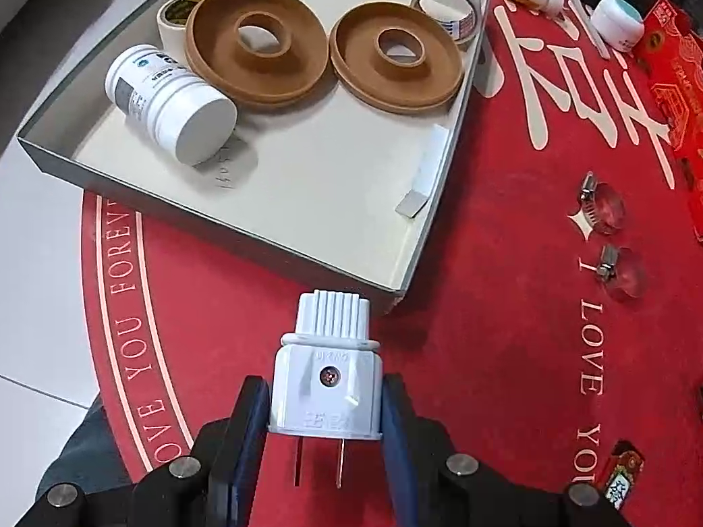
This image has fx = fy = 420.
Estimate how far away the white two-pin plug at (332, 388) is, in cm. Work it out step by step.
Actual size ≈ 2.8 cm
Opposite edges: (272, 386), (380, 390)
Size in the image = √((380 - 272)² + (390 - 386)²) = 108 px
Depth = focal length × actual size / size in the image = 420 × 2.8 / 108 = 10.9 cm
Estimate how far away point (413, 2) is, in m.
0.23
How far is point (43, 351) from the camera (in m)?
0.55
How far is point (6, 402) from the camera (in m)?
0.52
